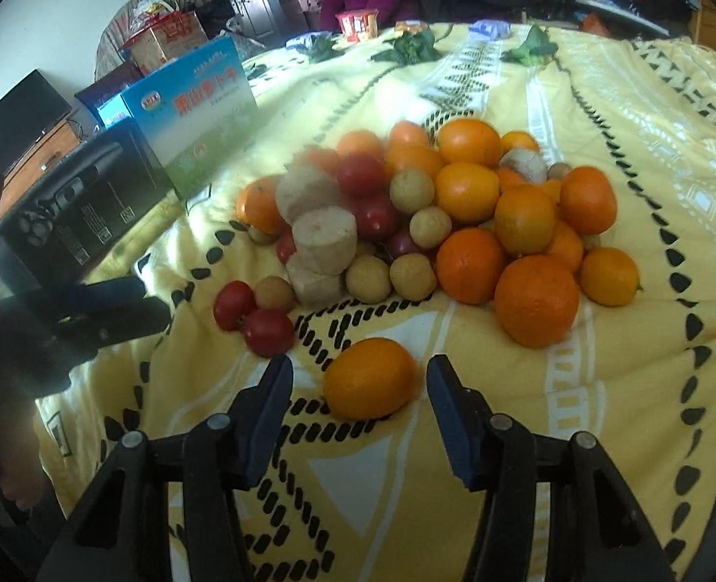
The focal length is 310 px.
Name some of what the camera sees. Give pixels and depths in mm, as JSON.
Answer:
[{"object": "bed", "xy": [607, 372], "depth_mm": 104}]

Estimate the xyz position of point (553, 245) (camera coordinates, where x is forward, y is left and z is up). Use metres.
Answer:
(0.133, -0.101, 0.023)

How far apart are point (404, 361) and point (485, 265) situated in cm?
6.2

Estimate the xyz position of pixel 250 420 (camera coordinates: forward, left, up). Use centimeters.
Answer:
(7.7, 3.0, -3.7)

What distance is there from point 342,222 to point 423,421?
0.338 ft

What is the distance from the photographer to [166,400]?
0.133 meters

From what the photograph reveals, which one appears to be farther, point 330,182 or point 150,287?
point 150,287

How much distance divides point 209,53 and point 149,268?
0.263 meters

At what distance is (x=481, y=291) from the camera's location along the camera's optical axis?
5.62 inches

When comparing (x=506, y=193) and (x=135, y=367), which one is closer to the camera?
(x=506, y=193)

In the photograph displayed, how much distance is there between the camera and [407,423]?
117 millimetres

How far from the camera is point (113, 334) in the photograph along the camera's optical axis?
9.9cm

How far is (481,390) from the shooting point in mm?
122

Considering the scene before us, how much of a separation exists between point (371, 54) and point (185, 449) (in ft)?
2.491

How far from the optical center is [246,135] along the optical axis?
34.6cm

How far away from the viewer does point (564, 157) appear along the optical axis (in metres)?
0.199

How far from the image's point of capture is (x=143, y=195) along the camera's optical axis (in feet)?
0.745
